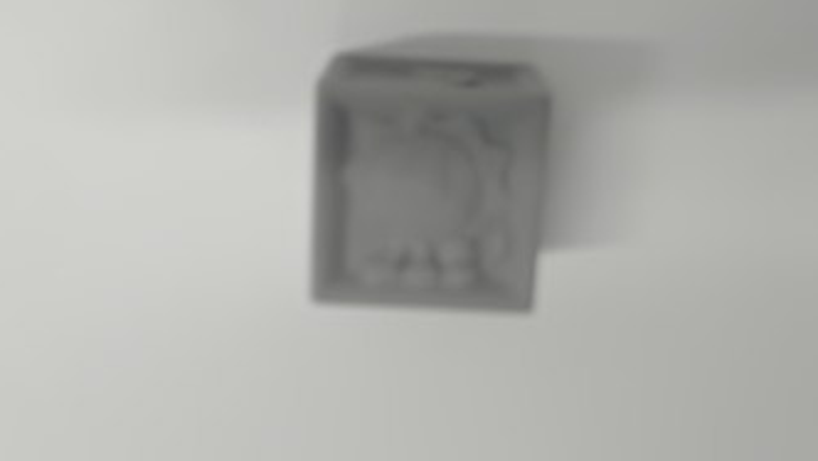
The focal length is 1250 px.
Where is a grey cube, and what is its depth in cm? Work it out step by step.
Pixel: (427, 141)
Endpoints: (319, 177), (543, 187)
Size in the image = sqrt((543 - 319)^2 + (187 - 177)^2) = 224 px
Physical size ≈ 5.3 cm
Depth = focal length * physical size / size in the image = 1250 * 5.3 / 224 = 29.6 cm
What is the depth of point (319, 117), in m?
0.287
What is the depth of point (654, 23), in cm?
33.3
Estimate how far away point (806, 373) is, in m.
0.361
